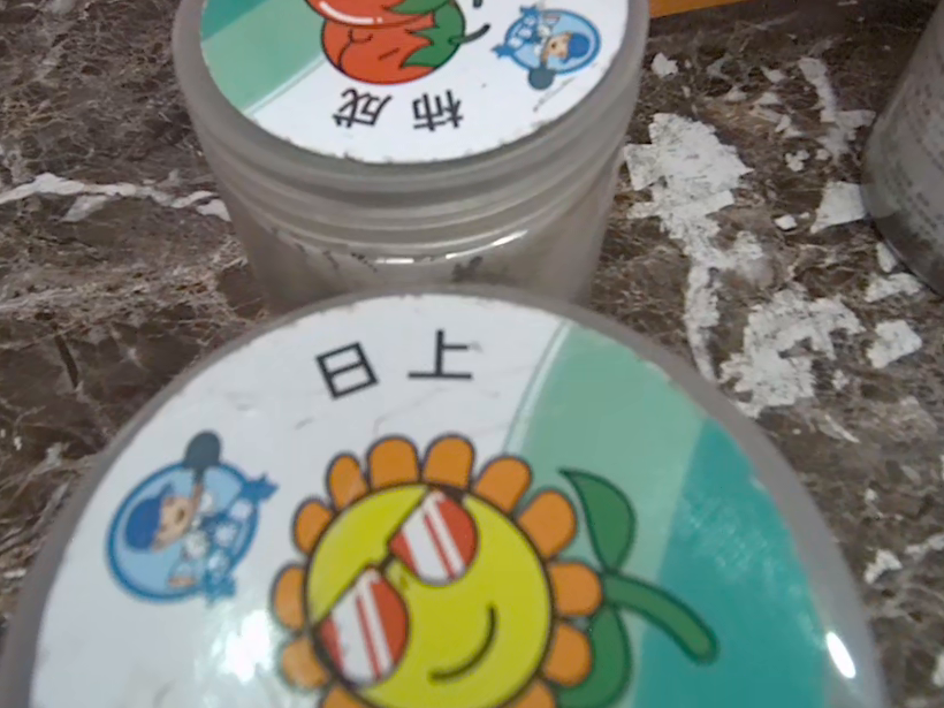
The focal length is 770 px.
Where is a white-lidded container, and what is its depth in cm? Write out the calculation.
Position in the image: (416, 20)
Endpoints: (185, 94), (638, 80)
Size in pixels = sqrt((638 - 185)^2 + (94 - 80)^2) = 453 px
Real size ≈ 7.3 cm
Distance = focal length * real size / size in pixels = 770 * 7.3 / 453 = 12.4 cm
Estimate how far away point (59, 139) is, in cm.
24.2
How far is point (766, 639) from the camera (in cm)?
6.3
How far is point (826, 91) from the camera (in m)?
0.237
